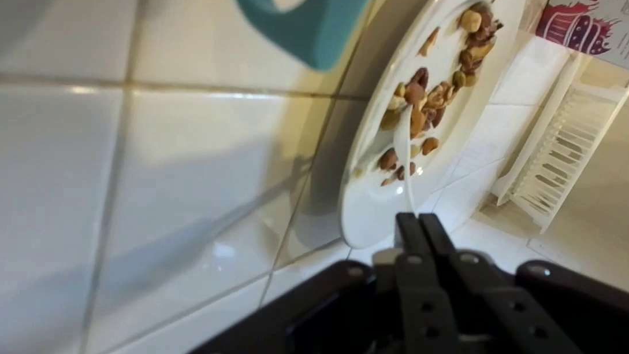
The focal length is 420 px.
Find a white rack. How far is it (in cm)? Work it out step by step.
Position in the image: (583, 106)
Edges: (520, 207), (594, 86)
Apparent size = sqrt((594 - 520)^2 + (207 - 86)^2) = 142 px
Physical size: about 30.3 cm
Depth = focal length * physical size / apparent size = 420 * 30.3 / 142 = 89.6 cm
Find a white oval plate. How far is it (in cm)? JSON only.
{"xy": [370, 202], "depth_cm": 29.4}
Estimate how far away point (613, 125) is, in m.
1.23
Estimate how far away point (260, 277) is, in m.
0.25
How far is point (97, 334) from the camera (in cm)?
16.2
